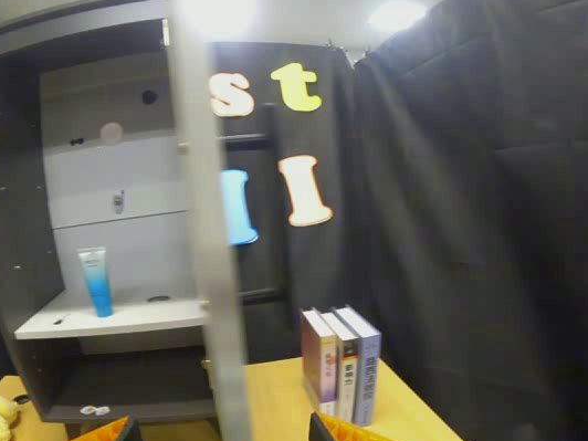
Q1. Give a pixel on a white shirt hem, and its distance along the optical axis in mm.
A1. No white shirt hem in view

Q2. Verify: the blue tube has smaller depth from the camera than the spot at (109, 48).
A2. Yes

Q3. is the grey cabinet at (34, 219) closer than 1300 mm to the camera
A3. Yes

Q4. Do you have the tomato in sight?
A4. No

